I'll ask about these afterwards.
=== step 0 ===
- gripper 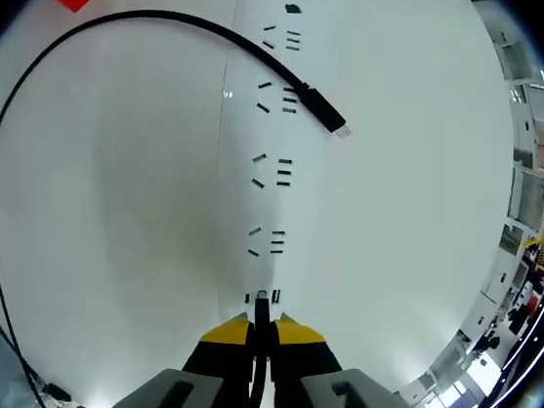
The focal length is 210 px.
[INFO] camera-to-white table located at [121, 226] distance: 10 centimetres
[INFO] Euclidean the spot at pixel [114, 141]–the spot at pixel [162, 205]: 5 centimetres
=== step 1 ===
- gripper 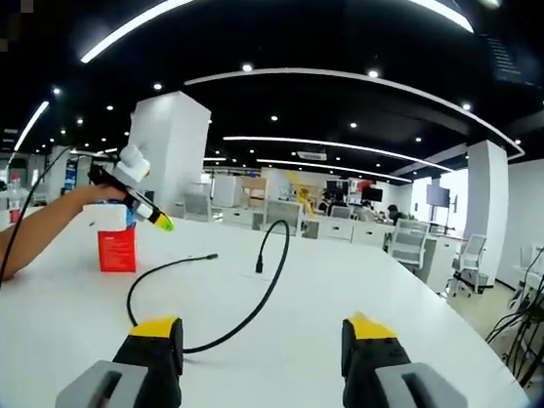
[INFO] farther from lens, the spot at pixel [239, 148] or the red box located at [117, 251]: The spot at pixel [239, 148]
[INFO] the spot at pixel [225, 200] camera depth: 250 centimetres
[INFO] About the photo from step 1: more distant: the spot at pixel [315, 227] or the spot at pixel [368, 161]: The spot at pixel [368, 161]
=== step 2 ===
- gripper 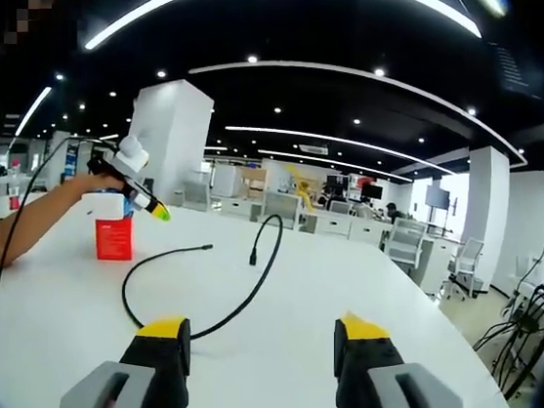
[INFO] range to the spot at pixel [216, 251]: 54 centimetres
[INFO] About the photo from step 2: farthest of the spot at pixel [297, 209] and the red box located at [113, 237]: The spot at pixel [297, 209]
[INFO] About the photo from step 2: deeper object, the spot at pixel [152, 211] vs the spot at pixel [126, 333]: The spot at pixel [152, 211]
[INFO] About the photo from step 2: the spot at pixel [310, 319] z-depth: 29 centimetres
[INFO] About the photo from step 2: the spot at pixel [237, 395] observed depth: 13 centimetres
